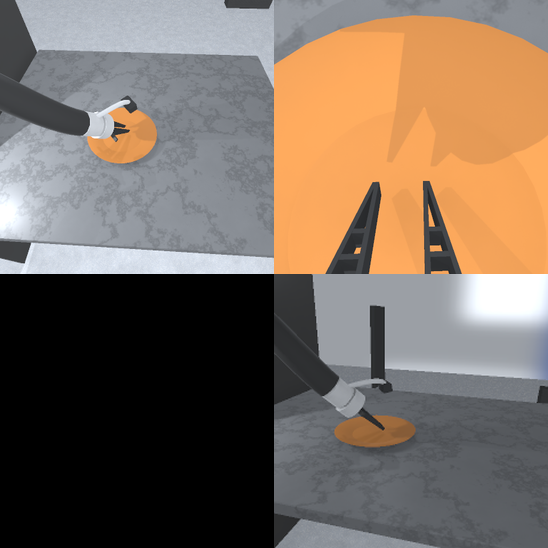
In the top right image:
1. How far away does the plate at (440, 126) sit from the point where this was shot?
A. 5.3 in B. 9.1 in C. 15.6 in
A
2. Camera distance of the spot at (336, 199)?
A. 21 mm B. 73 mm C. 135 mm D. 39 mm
C
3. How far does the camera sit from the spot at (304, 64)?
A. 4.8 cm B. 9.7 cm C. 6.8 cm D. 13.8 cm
D
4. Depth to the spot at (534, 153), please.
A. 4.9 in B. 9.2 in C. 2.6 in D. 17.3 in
A
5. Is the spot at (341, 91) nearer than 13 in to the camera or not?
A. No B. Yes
B
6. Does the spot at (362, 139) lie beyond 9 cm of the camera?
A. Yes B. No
A
